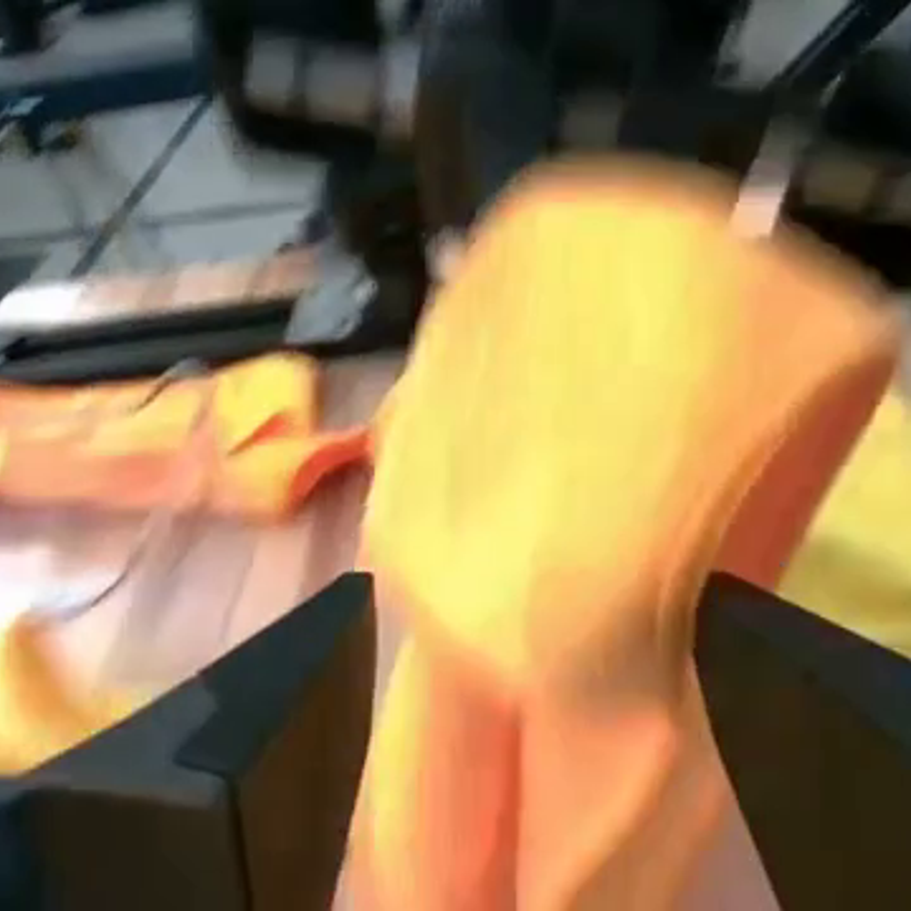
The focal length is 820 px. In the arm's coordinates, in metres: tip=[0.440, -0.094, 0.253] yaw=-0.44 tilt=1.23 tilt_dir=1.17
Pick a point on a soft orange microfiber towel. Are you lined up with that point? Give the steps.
Soft orange microfiber towel: at (644, 380)
Where the gripper would land, going straight down: (538, 606)
Gap right in the picture ≈ 0.016 m
Gap up in the picture ≈ 0.018 m
Picture right, in the arm's axes = (cos(yaw), sin(yaw)) = (cos(-0.44), sin(-0.44)) = (0.905, -0.426)
Picture up, in the arm's axes = (-sin(yaw), cos(yaw)) = (0.426, 0.905)
Move = gap right × picture right + gap up × picture up = 0.016 × (0.905, -0.426) + 0.018 × (0.426, 0.905) = (0.022, 0.009) m
New position = tip + move = (0.440, -0.094) + (0.022, 0.009) = (0.462, -0.085) m
Length of the move = √(0.022² + 0.009²) = 0.024 m
Lined up (within 0.02 m)? 0.024 ≥ 0.02, so no
